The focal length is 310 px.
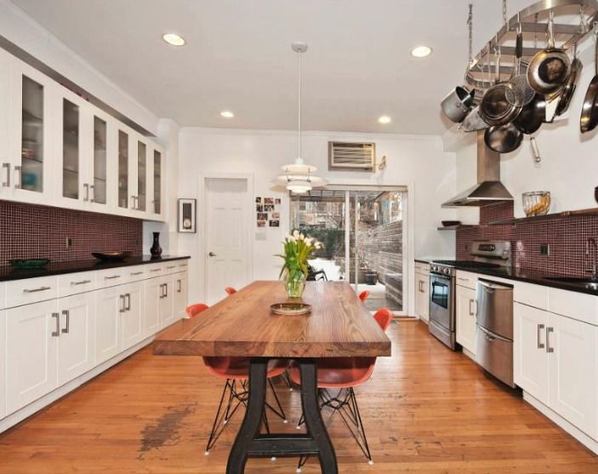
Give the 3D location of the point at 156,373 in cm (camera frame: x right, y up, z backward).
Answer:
(-130, -124, -283)

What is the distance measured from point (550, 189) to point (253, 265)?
3.60 meters

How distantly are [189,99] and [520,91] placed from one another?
10.7ft

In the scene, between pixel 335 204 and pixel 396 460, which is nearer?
pixel 396 460

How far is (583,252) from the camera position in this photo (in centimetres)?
249

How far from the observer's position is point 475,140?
414 cm

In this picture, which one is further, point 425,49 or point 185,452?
point 425,49

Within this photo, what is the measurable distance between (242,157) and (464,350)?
3.79 m

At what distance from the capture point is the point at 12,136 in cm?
212

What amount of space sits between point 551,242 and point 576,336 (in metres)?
1.35

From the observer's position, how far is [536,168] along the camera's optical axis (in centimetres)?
300

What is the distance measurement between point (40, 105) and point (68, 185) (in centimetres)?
64

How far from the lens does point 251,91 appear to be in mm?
3402

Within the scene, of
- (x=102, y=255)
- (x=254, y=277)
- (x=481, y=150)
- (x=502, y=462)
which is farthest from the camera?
(x=254, y=277)

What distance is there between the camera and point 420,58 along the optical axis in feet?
9.05

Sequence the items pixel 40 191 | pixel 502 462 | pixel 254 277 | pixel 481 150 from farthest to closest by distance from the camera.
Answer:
pixel 254 277 > pixel 481 150 > pixel 40 191 > pixel 502 462

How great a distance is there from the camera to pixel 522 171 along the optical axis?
3.21 m

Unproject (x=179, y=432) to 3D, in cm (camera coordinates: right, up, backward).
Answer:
(-75, -123, -195)

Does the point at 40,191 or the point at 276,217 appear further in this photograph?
the point at 276,217

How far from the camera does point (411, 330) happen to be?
164 inches

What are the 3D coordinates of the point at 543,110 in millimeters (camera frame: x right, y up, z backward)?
(1710, 885, -2160)

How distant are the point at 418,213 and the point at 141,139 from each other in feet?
13.1

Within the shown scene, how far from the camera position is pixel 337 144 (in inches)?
183
